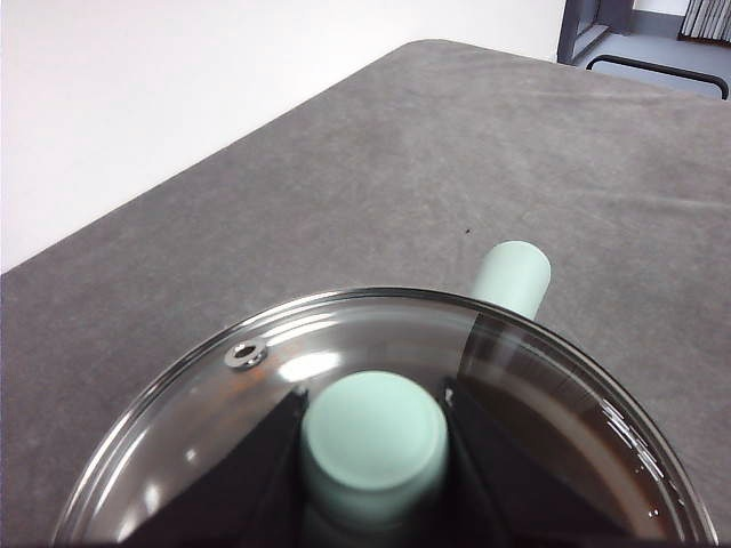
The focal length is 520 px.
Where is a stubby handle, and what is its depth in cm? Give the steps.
Location: (511, 277)
Edge pixels: (481, 263), (547, 287)
Size in the image = √((547 - 481)² + (287 - 263)²) = 70 px
Physical size ≈ 3.2 cm
Distance = focal length × physical size / size in the image = 520 × 3.2 / 70 = 23.8 cm
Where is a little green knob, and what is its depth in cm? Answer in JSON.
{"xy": [374, 428], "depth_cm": 10.3}
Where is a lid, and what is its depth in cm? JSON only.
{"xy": [548, 389], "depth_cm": 17.0}
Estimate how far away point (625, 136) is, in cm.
54.4
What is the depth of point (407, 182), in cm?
50.0
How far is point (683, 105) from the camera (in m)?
0.588
